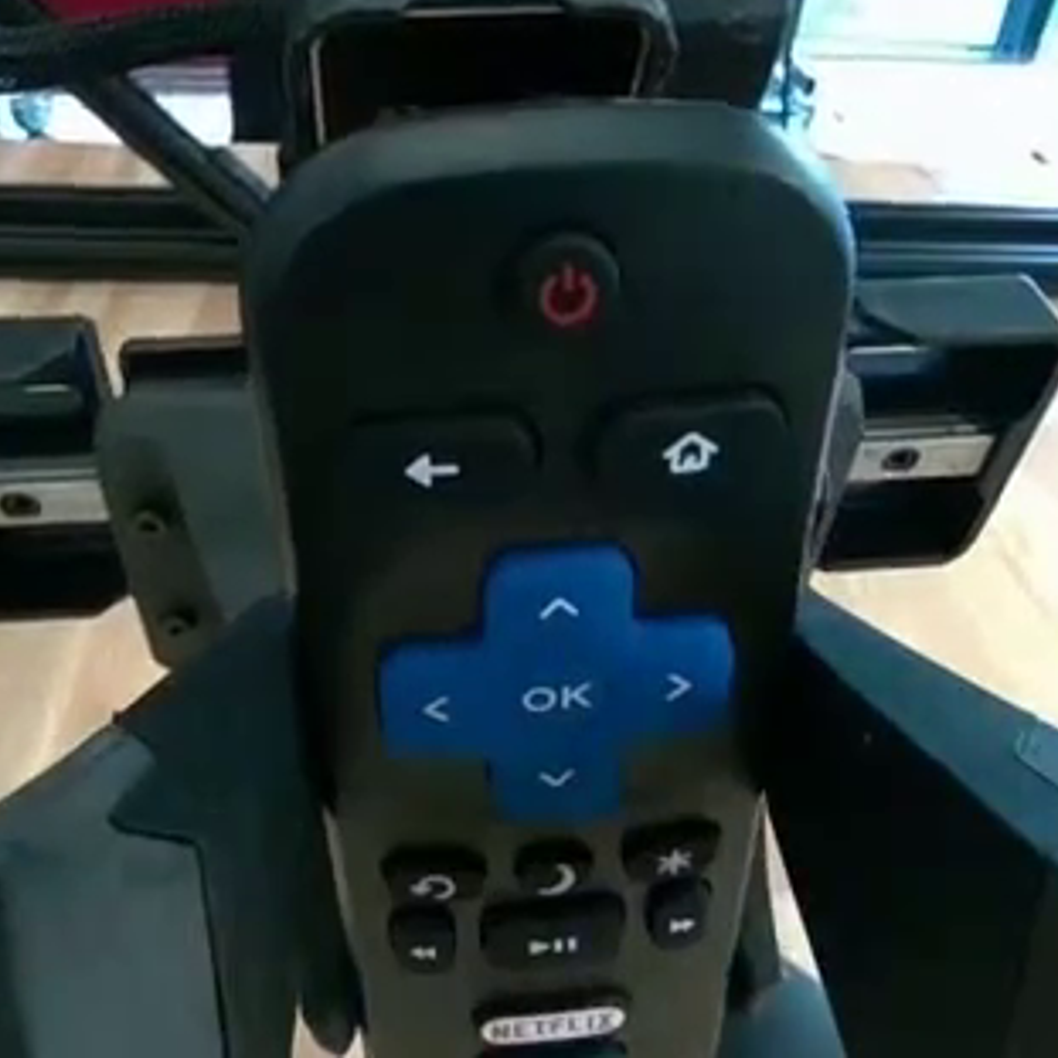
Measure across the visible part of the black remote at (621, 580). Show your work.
Physical size ≈ 3.9 cm
Opposite edges: (290, 580), (804, 580)
Size in pixels = 804 − 290 = 514 px
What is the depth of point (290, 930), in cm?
8.5
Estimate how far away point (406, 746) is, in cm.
8.9
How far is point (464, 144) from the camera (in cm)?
6.9
